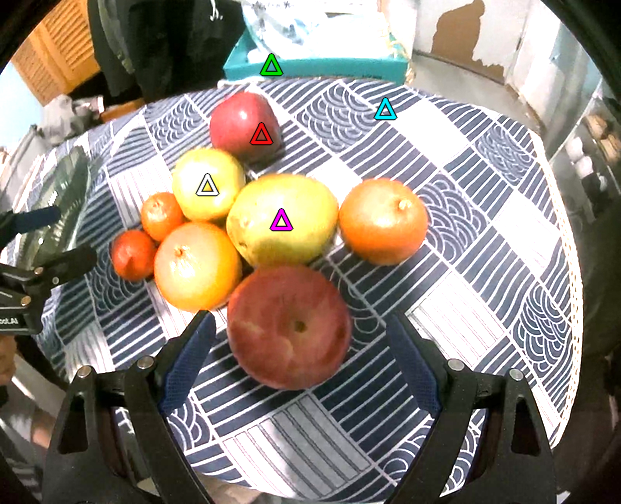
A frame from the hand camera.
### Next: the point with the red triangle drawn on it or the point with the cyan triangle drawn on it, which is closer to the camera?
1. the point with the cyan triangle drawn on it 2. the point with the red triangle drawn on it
2

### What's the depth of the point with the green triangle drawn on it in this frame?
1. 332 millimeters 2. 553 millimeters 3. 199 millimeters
1

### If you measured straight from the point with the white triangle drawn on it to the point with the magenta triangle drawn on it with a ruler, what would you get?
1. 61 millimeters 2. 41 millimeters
1

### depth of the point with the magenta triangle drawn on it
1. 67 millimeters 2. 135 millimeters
2

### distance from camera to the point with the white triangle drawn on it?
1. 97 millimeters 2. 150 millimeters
2

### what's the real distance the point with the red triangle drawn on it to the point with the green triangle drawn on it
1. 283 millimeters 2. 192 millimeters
1

